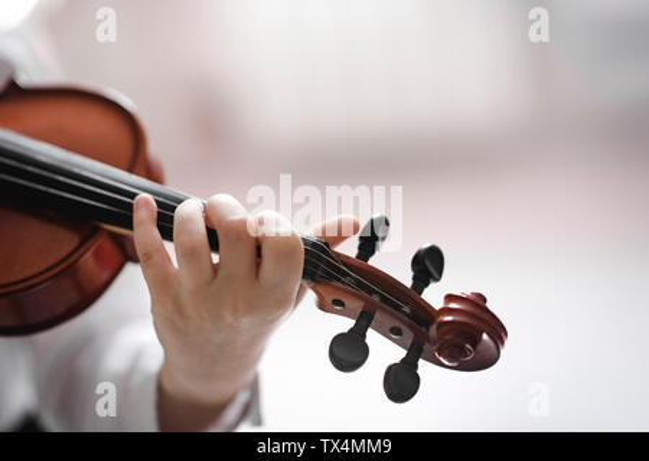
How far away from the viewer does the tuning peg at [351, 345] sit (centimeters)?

43.1

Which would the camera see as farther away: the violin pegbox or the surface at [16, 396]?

surface at [16, 396]

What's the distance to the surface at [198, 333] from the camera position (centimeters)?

43.6

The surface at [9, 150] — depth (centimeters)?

50.0

